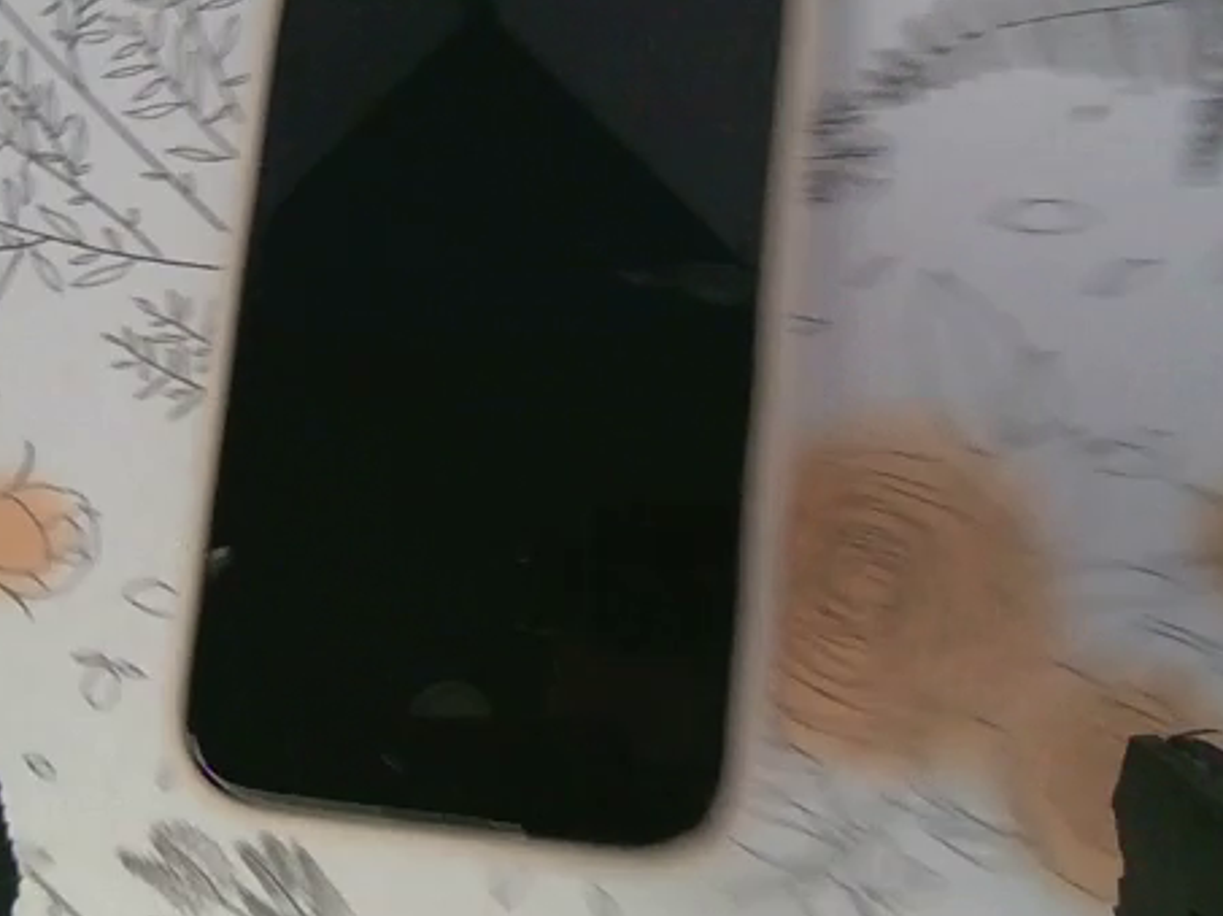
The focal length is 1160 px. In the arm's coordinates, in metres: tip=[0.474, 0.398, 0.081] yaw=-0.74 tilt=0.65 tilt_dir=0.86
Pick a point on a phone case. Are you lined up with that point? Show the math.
Phone case: at (754, 612)
Spot straight below the gripper: (585, 763)
Error right in the picture ≈ 0.023 m
Error up in the picture ≈ 0.018 m
Picture right, in the arm's axes = (cos(yaw), sin(yaw)) = (cos(-0.74), sin(-0.74)) = (0.738, -0.674)
Picture up, in the arm's axes = (-sin(yaw), cos(yaw)) = (0.674, 0.738)
Move = error right × picture right + error up × picture up = 0.023 × (0.738, -0.674) + 0.018 × (0.674, 0.738) = (0.029, -0.002) m
Target = tip + move = (0.474, 0.398) + (0.029, -0.002) = (0.503, 0.396) m
Distance to move = √(0.029² + (-0.002)²) = 0.029 m
Lined up (within 0.02 m)? 0.029 ≥ 0.02, so no
